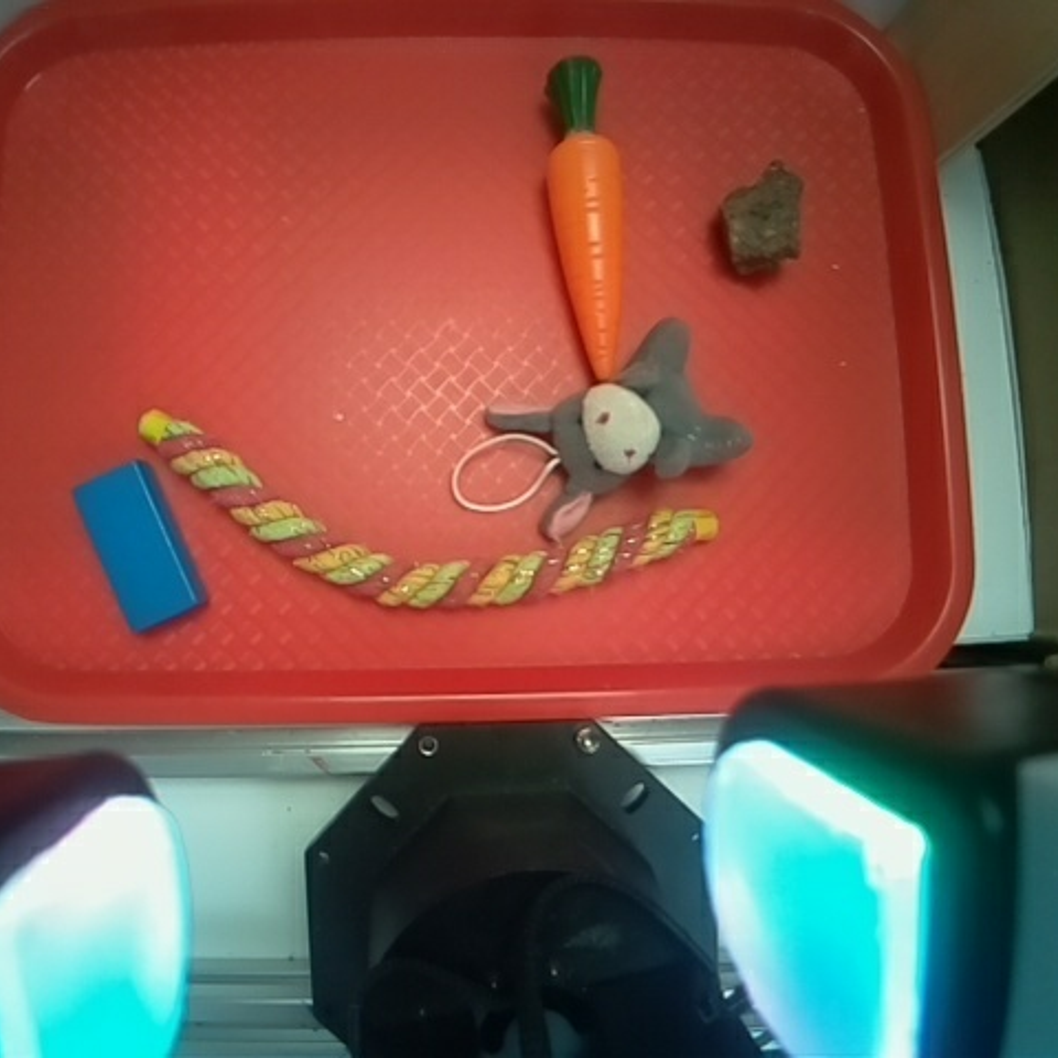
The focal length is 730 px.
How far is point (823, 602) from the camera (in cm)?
29.0
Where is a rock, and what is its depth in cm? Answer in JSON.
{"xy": [763, 223], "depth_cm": 27.4}
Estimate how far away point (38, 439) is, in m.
0.289
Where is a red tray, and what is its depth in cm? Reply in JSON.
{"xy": [444, 65], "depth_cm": 30.0}
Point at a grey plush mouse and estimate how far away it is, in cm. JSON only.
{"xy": [633, 426], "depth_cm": 25.4}
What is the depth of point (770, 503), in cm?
29.2
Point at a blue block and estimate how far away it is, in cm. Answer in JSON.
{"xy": [137, 547], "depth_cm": 27.8}
